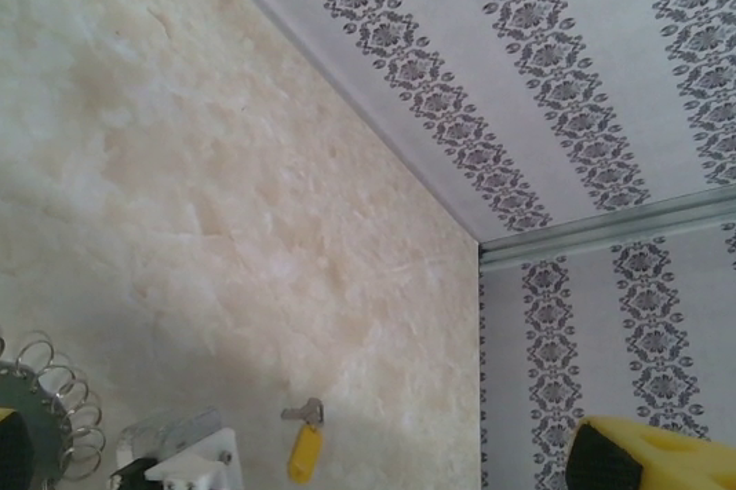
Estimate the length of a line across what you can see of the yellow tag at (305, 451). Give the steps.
Actual size: about 4.6 cm
Edge pixels: (296, 482), (314, 427)
Size in pixels = sqrt((314 - 296)^2 + (482 - 427)^2) = 58 px
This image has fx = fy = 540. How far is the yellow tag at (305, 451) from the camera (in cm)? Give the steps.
Distance = focal length * actual size / size in pixels = 540 * 4.6 / 58 = 42.8 cm
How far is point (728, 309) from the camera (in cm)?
67.3
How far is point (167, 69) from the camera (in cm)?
42.6
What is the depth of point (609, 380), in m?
0.722
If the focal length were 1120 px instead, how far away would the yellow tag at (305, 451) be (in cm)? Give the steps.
Distance = focal length * actual size / size in pixels = 1120 * 4.6 / 58 = 88.8 cm
